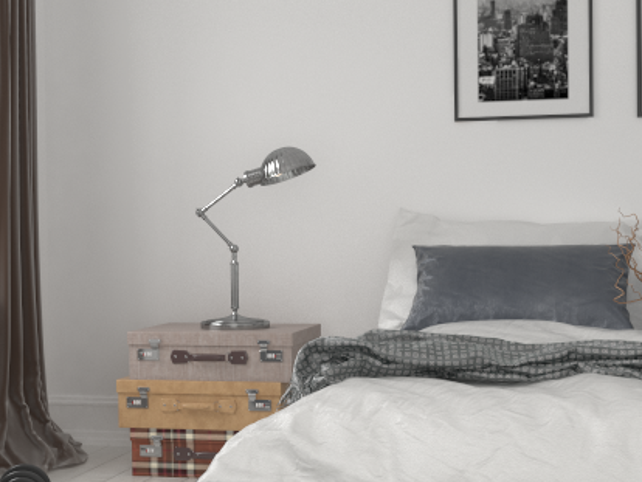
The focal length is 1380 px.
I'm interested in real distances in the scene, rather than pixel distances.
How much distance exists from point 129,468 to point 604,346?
225 cm

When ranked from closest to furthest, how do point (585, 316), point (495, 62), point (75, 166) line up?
point (585, 316) < point (495, 62) < point (75, 166)

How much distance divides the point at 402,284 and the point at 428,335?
1330 millimetres

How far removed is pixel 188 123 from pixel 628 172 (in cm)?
183

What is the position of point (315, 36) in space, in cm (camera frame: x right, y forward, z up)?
(-3, 577, 86)

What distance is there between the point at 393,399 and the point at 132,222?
2716 millimetres

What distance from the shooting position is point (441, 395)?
11.4 feet

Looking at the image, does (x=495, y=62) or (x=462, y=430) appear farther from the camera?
(x=495, y=62)

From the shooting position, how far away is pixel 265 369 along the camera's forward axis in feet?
16.7

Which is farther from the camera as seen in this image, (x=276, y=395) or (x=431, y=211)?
(x=431, y=211)

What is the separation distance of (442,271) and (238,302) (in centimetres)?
82

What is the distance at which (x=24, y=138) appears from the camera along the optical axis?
5.50 metres

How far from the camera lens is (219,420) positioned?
16.8ft

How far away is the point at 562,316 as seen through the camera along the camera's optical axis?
16.1ft

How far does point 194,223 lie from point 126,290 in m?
0.43

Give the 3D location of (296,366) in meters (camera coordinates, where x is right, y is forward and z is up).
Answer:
(-0.07, 3.83, -0.35)

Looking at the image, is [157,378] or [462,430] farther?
[157,378]

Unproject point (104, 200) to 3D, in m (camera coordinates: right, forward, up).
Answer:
(-0.95, 5.97, 0.18)

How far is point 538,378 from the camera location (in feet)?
12.2

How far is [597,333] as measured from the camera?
4738mm

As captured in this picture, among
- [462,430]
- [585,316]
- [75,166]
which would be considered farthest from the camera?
[75,166]

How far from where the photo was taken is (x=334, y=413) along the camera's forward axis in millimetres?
3446

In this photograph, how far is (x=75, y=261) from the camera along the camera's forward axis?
6.00 metres
